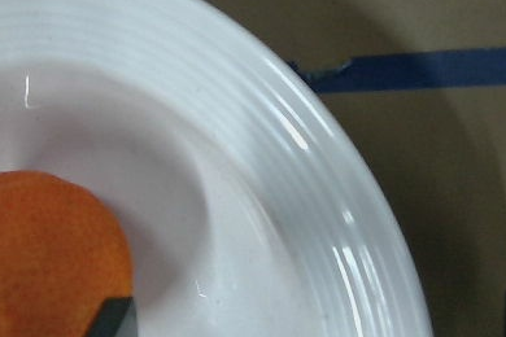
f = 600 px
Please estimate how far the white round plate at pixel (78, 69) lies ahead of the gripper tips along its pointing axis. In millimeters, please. 21 mm.
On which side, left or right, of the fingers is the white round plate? Left.
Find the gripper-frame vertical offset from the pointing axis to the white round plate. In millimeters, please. Up: 61 mm.
